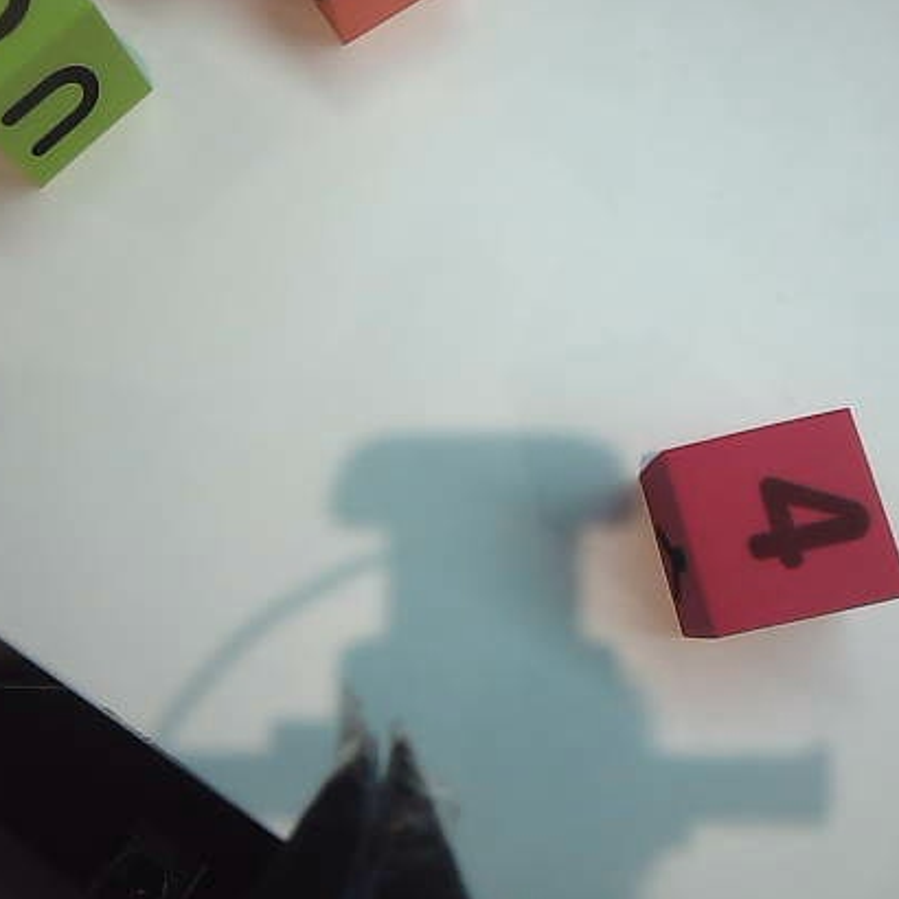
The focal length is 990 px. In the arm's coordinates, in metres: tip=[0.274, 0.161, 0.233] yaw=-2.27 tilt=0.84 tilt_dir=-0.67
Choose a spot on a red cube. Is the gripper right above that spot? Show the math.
Red cube: pixel (770, 522)
Spot straight below the gripper: (464, 703)
Error right in the picture ≈ 0.079 m
Error up in the picture ≈ 0.048 m
Picture right, in the arm's axes = (cos(yaw), sin(yaw)) = (cos(-2.27), sin(-2.27)) = (-0.644, -0.765)
Picture up, in the arm's axes = (-sin(yaw), cos(yaw)) = (0.765, -0.644)
Move = error right × picture right + error up × picture up = 0.079 × (-0.644, -0.765) + 0.048 × (0.765, -0.644) = (-0.014, -0.091) m
Goal = tip + move = (0.274, 0.161) + (-0.014, -0.091) = (0.260, 0.070) m
Distance to move = √((-0.014)² + (-0.091)²) = 0.092 m
Lined up (within 0.02 m)? 0.092 ≥ 0.02, so no
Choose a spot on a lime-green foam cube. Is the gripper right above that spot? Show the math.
Lime-green foam cube: pixel (1, 29)
Spot straight below the gripper: (464, 703)
Error right in the picture ≈ -0.141 m
Error up in the picture ≈ 0.189 m
Picture right, in the arm's axes = (cos(yaw), sin(yaw)) = (cos(-2.27), sin(-2.27)) = (-0.644, -0.765)
Picture up, in the arm's axes = (-sin(yaw), cos(yaw)) = (0.765, -0.644)
Move = error right × picture right + error up × picture up = -0.141 × (-0.644, -0.765) + 0.189 × (0.765, -0.644) = (0.235, -0.014) m
Goal = tip + move = (0.274, 0.161) + (0.235, -0.014) = (0.509, 0.147) m
Distance to move = √(0.235² + (-0.014)²) = 0.235 m
Lined up (within 0.02 m)? 0.235 ≥ 0.02, so no
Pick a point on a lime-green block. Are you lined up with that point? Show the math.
Lime-green block: pixel (82, 82)
Spot straight below the gripper: (464, 703)
Error right in the picture ≈ -0.125 m
Error up in the picture ≈ 0.186 m
Picture right, in the arm's axes = (cos(yaw), sin(yaw)) = (cos(-2.27), sin(-2.27)) = (-0.644, -0.765)
Picture up, in the arm's axes = (-sin(yaw), cos(yaw)) = (0.765, -0.644)
Move = error right × picture right + error up × picture up = -0.125 × (-0.644, -0.765) + 0.186 × (0.765, -0.644) = (0.223, -0.024) m
Goal = tip + move = (0.274, 0.161) + (0.223, -0.024) = (0.497, 0.137) m
Distance to move = √(0.223² + (-0.024)²) = 0.224 m
Lined up (within 0.02 m)? 0.224 ≥ 0.02, so no
